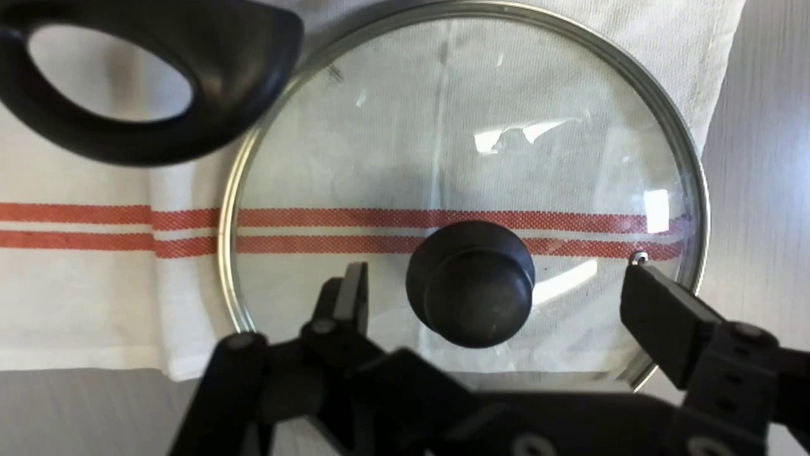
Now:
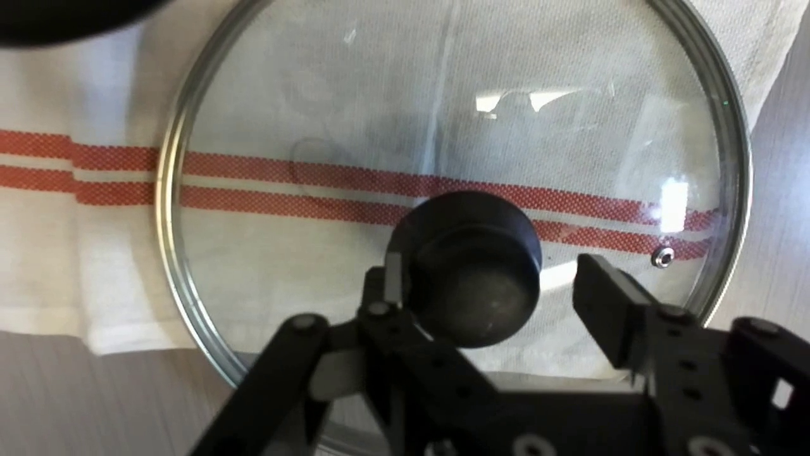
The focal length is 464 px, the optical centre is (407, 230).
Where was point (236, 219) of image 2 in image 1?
[282, 259]
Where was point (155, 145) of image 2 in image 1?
[215, 207]
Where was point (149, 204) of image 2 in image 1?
[212, 253]
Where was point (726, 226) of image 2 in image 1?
[692, 229]
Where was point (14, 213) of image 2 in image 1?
[106, 271]
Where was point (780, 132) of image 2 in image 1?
[727, 146]
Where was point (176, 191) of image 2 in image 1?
[233, 241]
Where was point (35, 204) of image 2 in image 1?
[123, 261]
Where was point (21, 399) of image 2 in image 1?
[112, 426]
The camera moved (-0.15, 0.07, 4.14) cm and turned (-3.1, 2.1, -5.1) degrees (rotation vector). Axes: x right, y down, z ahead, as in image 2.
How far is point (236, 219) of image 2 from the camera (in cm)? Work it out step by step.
In image 1: (282, 259)
Lens distortion: small
Without the rotation = (282, 259) rotated by (3.1, -2.1, 5.1) degrees = (263, 222)
Disparity in x = 263 − 236 = 27 px
Pixels from centre = 263 − 407 = -144 px
Depth = (focal length × move right − pixels from centre × move ahead) ÷ disparity = (464 × (-0.15) − (-144) × 4.14) ÷ 27 = (-69.6 − (-596.16)) ÷ 27 = 526.56 ÷ 27 = 19.5 cm
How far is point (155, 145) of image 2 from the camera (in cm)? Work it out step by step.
In image 1: (215, 207)
Lens distortion: small
Without the rotation = (215, 207) rotated by (3.1, -2.1, 5.1) degrees = (198, 163)
Disparity in x = 198 − 155 = 43 px
Pixels from centre = 198 − 407 = -209 px
Depth = (focal length × move right − pixels from centre × move ahead) ÷ disparity = (464 × (-0.15) − (-209) × 4.14) ÷ 43 = (-69.6 − (-865.26)) ÷ 43 = 795.66 ÷ 43 = 18.5 cm
